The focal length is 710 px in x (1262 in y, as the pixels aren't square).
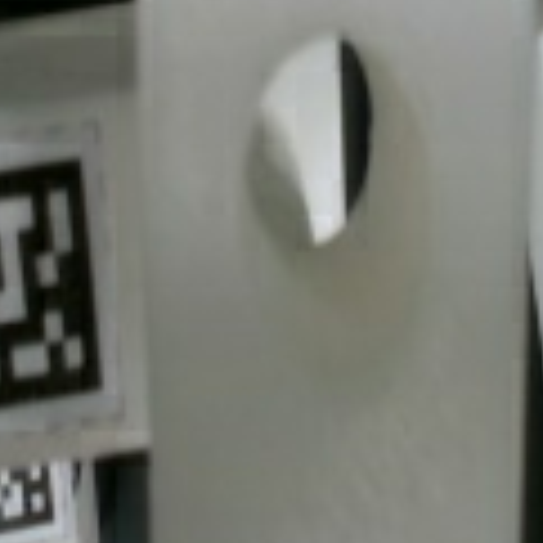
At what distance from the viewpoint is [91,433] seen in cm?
10.4

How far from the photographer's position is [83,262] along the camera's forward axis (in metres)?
0.100

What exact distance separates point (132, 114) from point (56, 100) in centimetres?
1.0

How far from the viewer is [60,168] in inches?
3.83

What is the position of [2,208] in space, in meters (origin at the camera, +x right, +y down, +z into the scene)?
(-0.037, -0.005, 0.098)

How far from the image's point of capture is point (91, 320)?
0.101m

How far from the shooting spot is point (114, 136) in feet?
0.319

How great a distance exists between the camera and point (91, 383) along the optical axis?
10.3 centimetres

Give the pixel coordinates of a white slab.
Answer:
(329, 334)

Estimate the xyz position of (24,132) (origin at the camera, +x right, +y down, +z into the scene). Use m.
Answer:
(-0.034, -0.011, 0.096)

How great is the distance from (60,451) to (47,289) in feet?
0.045

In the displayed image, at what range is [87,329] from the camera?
10.1 centimetres

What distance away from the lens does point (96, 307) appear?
10.1 centimetres
